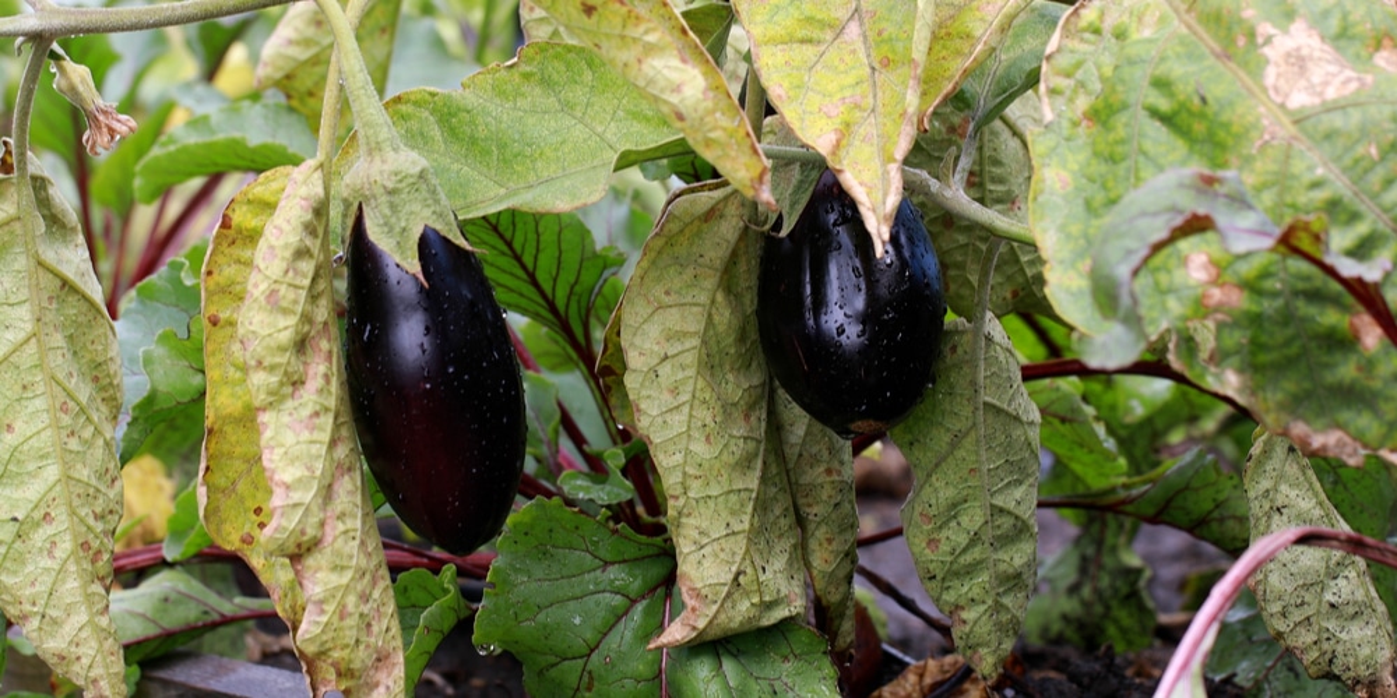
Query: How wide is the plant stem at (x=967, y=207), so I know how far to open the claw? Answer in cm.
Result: 0.9 cm
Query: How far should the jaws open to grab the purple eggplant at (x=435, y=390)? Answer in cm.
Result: 6.8 cm
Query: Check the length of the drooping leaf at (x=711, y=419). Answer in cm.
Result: 19.3 cm
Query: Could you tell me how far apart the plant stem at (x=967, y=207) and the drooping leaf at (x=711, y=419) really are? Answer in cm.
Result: 14.4 cm
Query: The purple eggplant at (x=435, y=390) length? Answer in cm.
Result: 14.2 cm
